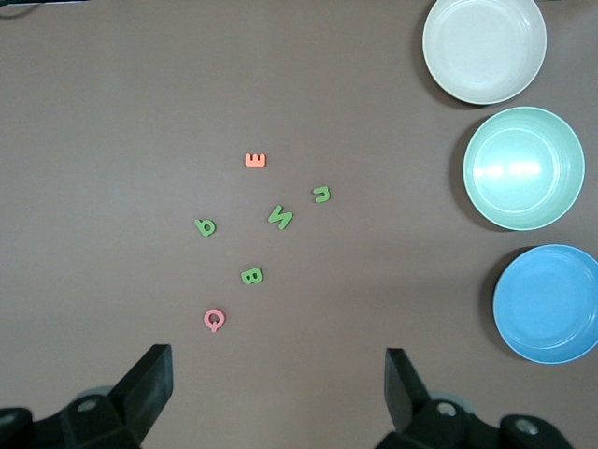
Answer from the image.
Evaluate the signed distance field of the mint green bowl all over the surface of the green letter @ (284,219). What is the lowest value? approx. 0.281 m
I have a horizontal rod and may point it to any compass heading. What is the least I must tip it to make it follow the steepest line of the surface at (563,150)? approx. 39 degrees
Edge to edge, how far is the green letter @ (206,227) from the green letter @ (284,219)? approx. 0.088 m
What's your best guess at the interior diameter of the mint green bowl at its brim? approx. 0.184 m
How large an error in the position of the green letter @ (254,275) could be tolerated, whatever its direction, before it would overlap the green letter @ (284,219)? approx. 0.075 m
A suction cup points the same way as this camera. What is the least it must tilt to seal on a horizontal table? approx. 2 degrees
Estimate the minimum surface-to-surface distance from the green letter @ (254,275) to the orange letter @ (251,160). approx. 0.166 m
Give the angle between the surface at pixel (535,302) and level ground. approx. 1 degree
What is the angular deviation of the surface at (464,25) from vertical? approx. 90 degrees
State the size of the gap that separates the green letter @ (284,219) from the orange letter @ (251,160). approx. 0.067 m
